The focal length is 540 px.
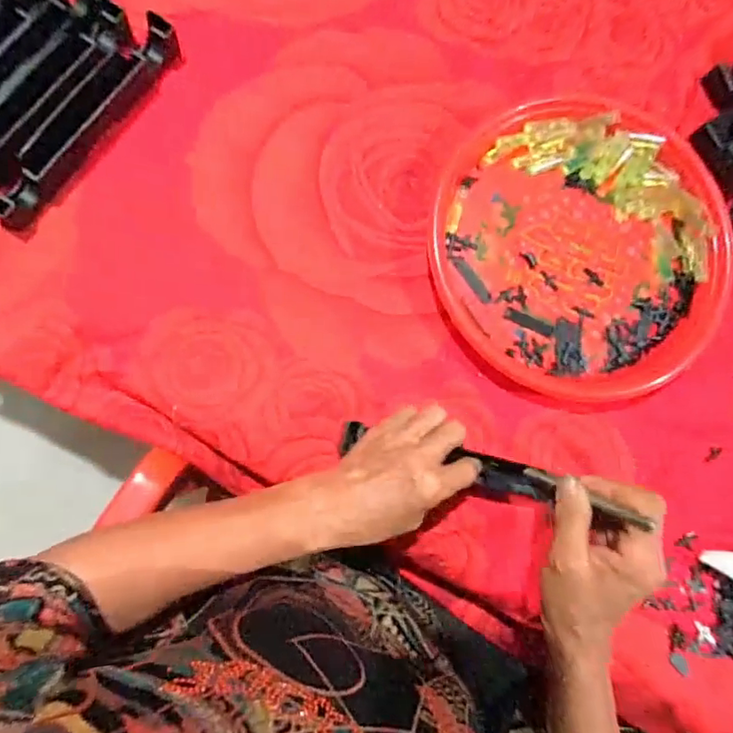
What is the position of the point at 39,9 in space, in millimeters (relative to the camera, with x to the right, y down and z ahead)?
(-249, -270, 411)

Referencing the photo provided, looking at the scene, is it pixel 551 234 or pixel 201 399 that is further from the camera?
pixel 551 234

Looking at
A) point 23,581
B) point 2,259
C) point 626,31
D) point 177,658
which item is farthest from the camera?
point 626,31

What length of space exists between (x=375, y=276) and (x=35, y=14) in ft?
1.065

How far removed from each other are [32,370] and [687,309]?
1.744 ft

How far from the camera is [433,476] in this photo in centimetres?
36.1

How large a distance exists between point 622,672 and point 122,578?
1.346 feet

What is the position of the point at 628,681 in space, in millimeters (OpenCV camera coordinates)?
(219, 266, 456)

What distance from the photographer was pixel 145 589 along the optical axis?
32.4 cm

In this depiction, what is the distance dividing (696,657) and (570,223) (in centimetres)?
37.4

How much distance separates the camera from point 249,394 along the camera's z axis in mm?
420

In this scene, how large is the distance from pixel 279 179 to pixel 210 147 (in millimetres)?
60

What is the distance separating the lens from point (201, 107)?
43.7 cm

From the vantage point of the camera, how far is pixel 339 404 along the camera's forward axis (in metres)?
0.429

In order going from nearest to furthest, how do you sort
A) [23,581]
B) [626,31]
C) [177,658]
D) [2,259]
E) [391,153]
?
[177,658], [23,581], [2,259], [391,153], [626,31]

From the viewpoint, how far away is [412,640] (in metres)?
0.386

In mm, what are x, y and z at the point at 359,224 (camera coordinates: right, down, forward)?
(-6, -115, 447)

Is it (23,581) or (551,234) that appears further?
(551,234)

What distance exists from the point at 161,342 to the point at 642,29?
0.519 meters

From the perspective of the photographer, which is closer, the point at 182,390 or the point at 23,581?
the point at 23,581

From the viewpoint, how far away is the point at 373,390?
0.434 m

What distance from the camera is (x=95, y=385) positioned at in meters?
0.412

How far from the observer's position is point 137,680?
228mm
